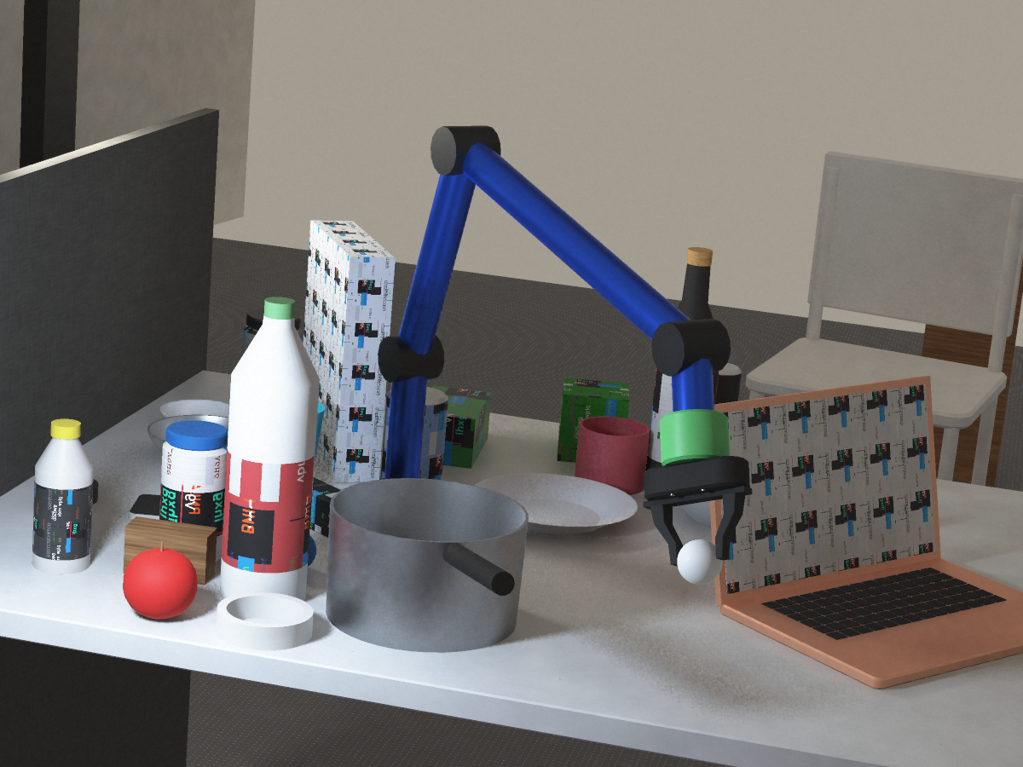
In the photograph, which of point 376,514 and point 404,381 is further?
point 404,381

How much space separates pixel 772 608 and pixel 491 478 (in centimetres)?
45.4

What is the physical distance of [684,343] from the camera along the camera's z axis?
2166mm

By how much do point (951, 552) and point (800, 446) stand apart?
1.020 feet

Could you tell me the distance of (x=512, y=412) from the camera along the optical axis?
565.4 centimetres

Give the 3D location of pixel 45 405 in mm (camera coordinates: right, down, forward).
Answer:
(-543, 25, 2638)

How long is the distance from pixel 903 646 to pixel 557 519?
1.597ft

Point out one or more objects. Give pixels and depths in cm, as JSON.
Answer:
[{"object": "laptop", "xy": [854, 539], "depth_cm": 249.9}]

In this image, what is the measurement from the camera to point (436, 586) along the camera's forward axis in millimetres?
2192

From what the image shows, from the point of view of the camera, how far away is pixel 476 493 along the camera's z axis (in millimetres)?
2359

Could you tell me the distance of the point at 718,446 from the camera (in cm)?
215.0

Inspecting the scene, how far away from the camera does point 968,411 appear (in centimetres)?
423.4

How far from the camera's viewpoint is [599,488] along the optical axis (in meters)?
2.706

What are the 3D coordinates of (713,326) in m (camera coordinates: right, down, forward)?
(0.195, -0.055, 2.196)

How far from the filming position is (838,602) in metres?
2.410

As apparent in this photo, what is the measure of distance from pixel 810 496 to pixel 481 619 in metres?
0.438

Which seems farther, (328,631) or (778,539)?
(778,539)

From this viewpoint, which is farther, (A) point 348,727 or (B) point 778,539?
(A) point 348,727
